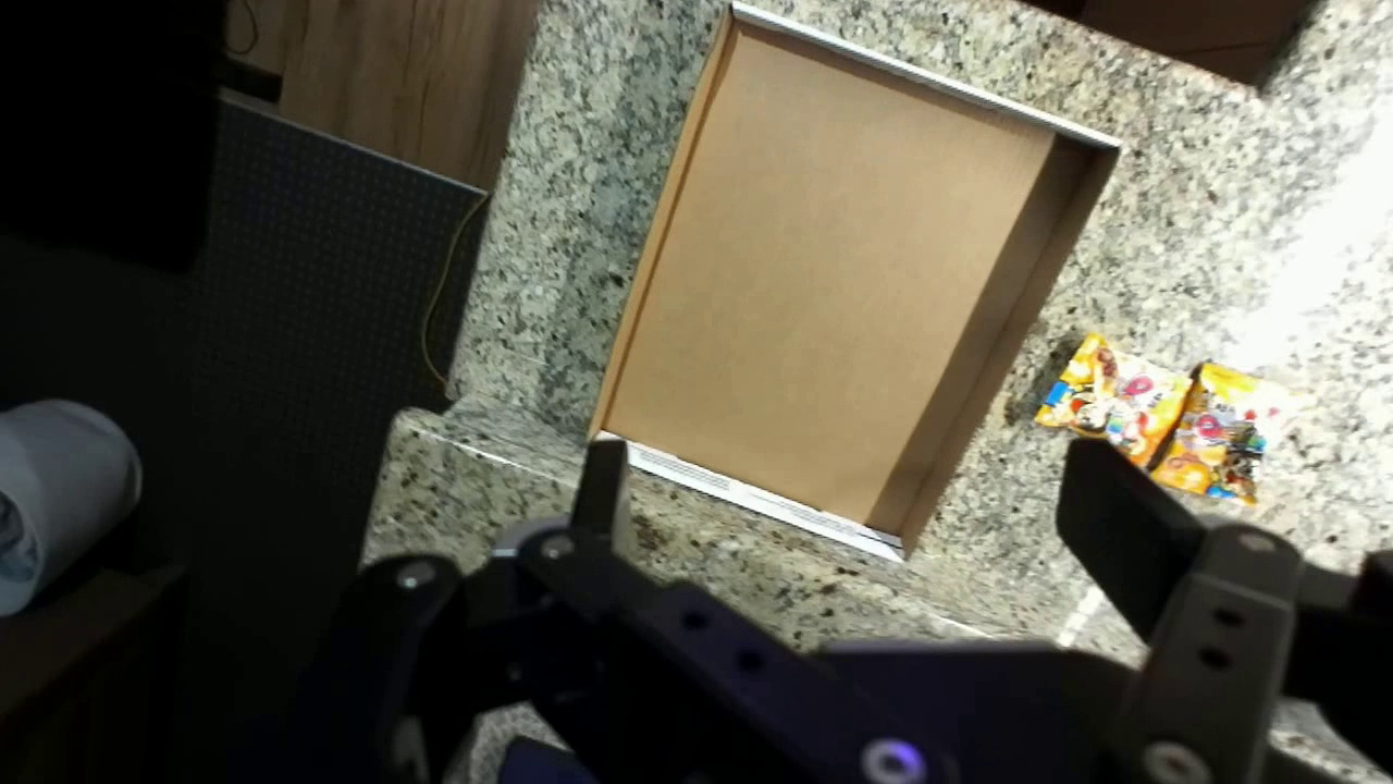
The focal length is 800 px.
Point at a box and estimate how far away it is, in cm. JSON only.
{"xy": [877, 199], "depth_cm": 67.7}
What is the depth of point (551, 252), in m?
0.732
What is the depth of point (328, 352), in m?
1.745
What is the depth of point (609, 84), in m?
0.675
